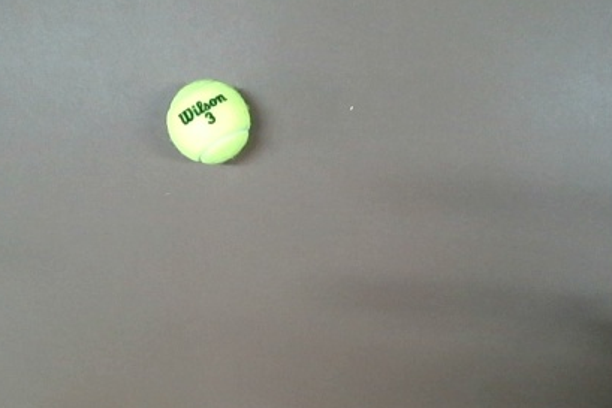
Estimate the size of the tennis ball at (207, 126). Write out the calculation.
Actual size ≈ 6.7 cm
Edges: (207, 79), (207, 163)
Size in pixels = 163 - 79 = 84 px
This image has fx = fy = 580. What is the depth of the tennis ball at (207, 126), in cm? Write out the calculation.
Distance = focal length × actual size / size in pixels = 580 × 6.7 / 84 = 46.3 cm
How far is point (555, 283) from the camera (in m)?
0.549
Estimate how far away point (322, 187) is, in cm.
53.3
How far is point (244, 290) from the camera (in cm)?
55.9
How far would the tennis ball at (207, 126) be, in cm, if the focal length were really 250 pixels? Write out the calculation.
Distance = focal length × actual size / size in pixels = 250 × 6.7 / 84 = 19.9 cm
